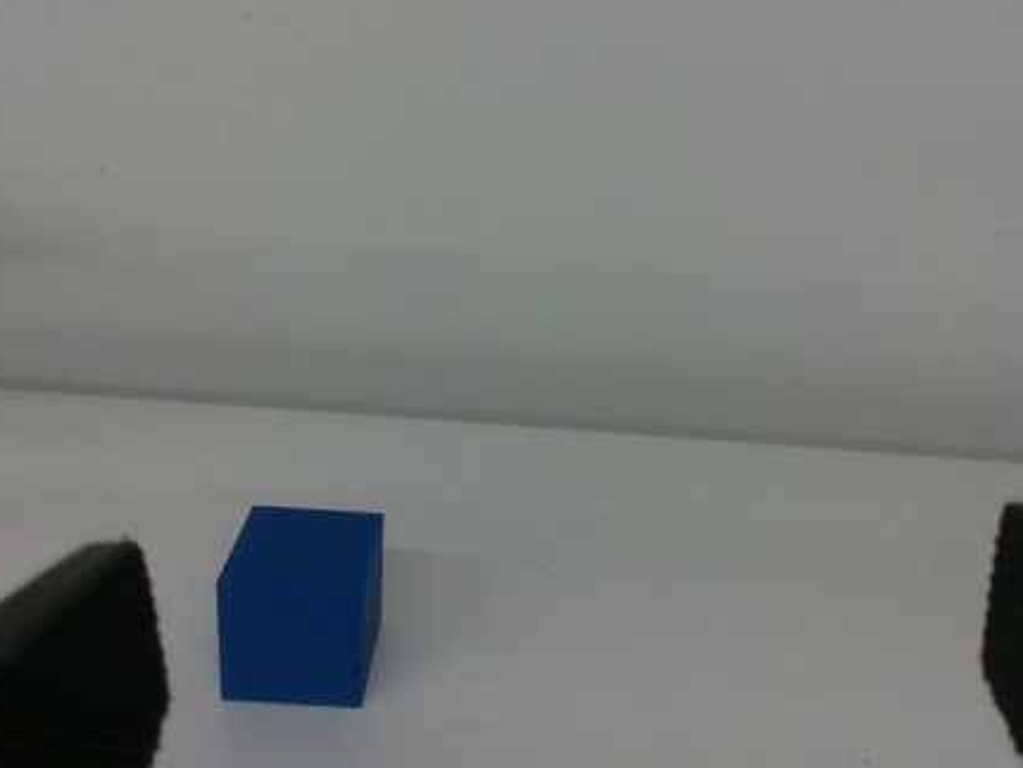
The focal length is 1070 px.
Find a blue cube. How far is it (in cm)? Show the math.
Pixel: (303, 576)
Opposite edges: (292, 703), (304, 509)
Span in pixels = √((304 − 292)² + (703 − 509)²) = 194 px
True span ≈ 7.0 cm
Distance = focal length × true span ÷ span in pixels = 1070 × 7.0 ÷ 194 = 38.6 cm
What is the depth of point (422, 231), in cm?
62.0
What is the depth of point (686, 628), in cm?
44.8
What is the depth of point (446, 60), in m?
0.582
